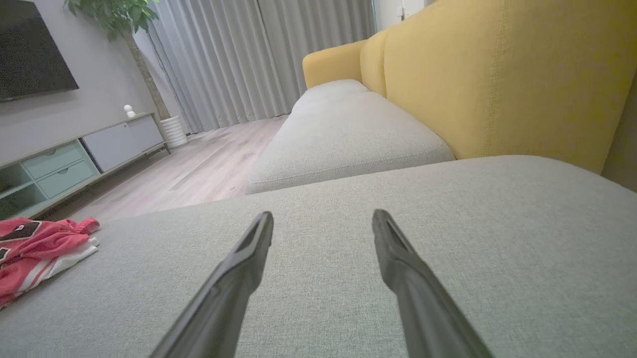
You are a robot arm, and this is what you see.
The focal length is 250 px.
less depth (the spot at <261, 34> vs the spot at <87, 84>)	the spot at <87, 84>
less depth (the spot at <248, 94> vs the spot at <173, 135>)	the spot at <173, 135>
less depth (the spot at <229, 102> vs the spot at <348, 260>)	the spot at <348, 260>
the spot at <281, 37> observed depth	3.18 m
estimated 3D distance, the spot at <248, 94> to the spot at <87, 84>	1.80 m
